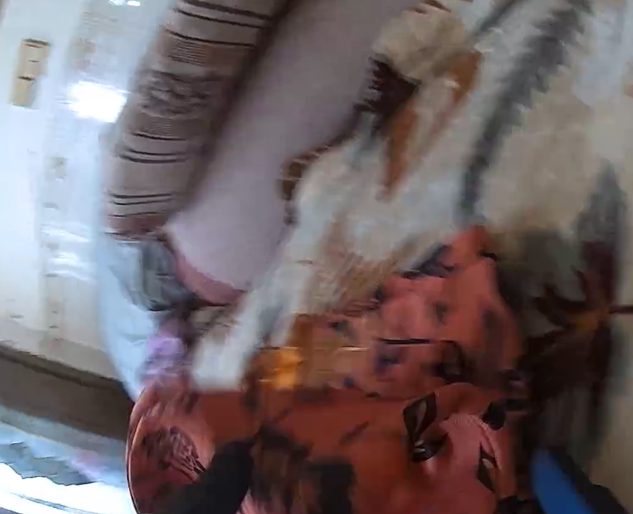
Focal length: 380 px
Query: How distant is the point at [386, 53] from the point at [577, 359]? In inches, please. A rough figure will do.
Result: 13 inches
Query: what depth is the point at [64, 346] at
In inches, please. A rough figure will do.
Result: 48 inches
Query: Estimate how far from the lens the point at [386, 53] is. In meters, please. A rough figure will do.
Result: 0.33 meters
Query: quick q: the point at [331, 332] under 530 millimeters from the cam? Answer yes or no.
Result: Yes
